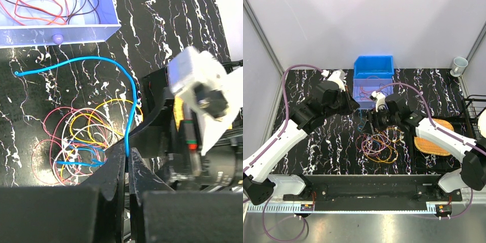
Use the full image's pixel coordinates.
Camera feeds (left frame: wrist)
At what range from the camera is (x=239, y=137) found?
208 millimetres

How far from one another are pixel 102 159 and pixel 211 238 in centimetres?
43.5

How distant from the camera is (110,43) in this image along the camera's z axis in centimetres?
49.2

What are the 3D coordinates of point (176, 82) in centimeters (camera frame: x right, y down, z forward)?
(3.8, -2.7, 15.4)

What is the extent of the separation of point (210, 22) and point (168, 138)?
1.859ft

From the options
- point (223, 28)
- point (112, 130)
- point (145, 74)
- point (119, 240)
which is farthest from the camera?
point (223, 28)

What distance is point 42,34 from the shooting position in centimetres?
37.8

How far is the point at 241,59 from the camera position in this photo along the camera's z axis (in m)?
0.71

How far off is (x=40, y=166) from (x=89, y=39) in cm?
26.3

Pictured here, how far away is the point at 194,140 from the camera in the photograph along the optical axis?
0.19 metres

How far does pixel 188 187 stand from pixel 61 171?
294mm

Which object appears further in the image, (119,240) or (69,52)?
(69,52)

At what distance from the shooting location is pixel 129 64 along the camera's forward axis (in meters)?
0.51

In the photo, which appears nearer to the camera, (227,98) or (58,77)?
(227,98)

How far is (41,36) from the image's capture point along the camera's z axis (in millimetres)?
382

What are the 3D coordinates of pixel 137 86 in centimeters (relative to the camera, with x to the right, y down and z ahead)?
(3.8, -8.1, 51.6)

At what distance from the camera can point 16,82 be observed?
1.297ft

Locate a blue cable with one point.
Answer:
(132, 112)
